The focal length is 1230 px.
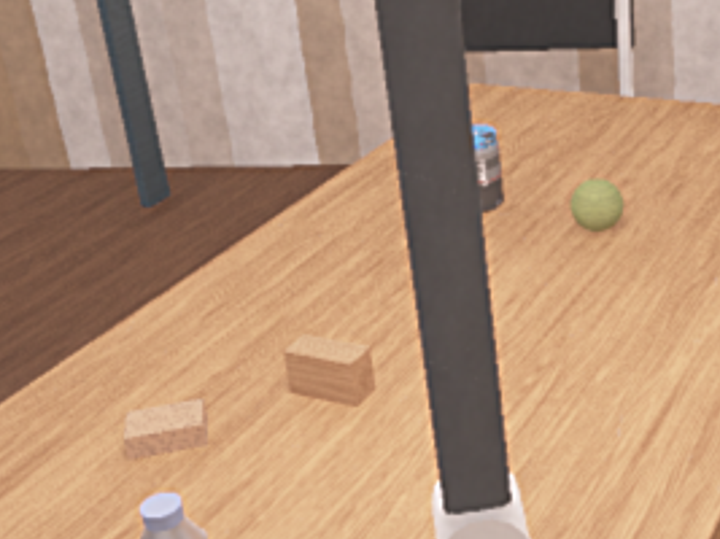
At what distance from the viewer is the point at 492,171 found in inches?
65.53

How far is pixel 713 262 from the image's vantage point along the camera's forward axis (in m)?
1.473

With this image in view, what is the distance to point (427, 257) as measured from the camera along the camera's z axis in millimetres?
751

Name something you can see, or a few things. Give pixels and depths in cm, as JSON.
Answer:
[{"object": "block", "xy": [330, 370], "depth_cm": 129.5}, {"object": "ball", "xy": [597, 206], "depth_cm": 155.0}]

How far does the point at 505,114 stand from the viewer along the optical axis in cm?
203.9

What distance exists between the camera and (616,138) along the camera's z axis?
6.169ft

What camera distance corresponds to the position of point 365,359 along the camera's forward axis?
1299mm
